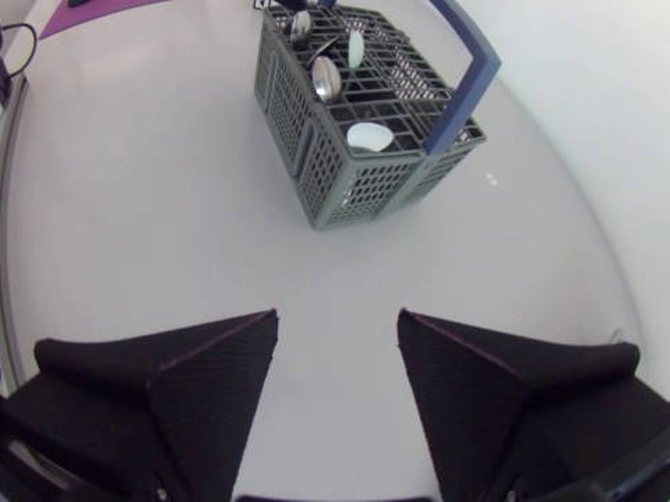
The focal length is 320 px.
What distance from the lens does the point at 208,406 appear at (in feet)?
0.227

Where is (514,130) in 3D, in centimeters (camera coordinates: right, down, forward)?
(33.2, -22.0, 48.9)

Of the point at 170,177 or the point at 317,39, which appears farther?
the point at 170,177

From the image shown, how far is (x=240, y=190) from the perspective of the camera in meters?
0.301

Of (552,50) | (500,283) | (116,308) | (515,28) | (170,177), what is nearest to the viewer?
(116,308)

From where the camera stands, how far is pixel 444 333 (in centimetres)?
7.9

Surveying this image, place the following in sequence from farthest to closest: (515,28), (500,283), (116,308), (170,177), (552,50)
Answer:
(515,28) > (552,50) > (500,283) > (170,177) > (116,308)

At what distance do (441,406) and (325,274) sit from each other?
0.726 feet

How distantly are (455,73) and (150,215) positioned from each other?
0.564 metres

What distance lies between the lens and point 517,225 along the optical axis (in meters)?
0.393

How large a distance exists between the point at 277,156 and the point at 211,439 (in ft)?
0.982

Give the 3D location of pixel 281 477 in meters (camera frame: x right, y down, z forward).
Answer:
(-0.046, 0.191, 0.215)

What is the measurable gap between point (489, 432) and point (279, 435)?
8.83 inches

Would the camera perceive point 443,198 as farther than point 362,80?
Yes

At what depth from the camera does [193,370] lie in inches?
2.47

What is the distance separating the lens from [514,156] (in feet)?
1.489

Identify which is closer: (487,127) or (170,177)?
(170,177)

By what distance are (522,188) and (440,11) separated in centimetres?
35.7

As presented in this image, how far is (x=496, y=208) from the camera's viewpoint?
39.1cm

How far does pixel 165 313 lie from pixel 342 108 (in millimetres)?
220

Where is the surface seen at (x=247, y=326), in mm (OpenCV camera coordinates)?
(-27, 23, 93)

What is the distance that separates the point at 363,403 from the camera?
258 mm

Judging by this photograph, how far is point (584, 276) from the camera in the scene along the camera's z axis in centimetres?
40.5
